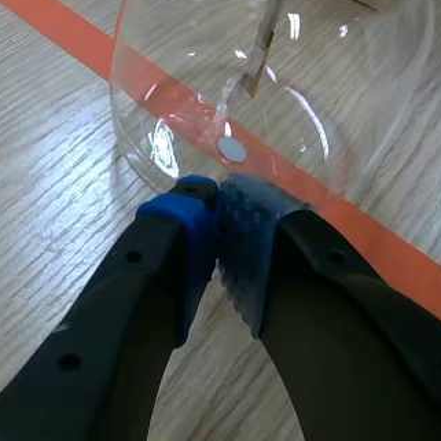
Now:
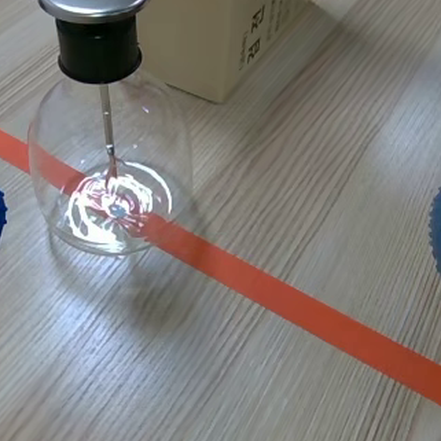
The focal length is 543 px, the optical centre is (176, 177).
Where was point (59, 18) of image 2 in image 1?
out of view
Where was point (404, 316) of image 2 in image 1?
out of view
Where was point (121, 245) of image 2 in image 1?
hidden
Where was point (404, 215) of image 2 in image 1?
out of view
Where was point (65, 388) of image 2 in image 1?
out of view
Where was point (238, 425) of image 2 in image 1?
out of view
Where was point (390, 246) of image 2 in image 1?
out of view
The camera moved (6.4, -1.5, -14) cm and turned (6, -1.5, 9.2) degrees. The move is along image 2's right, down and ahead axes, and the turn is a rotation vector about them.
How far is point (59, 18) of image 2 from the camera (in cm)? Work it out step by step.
Match in image 1: out of view, so can't triangulate
Estimated depth ≈ 22.8 cm
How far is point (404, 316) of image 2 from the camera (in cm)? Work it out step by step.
Match in image 1: out of view, so can't triangulate
Estimated depth ≈ 29.5 cm
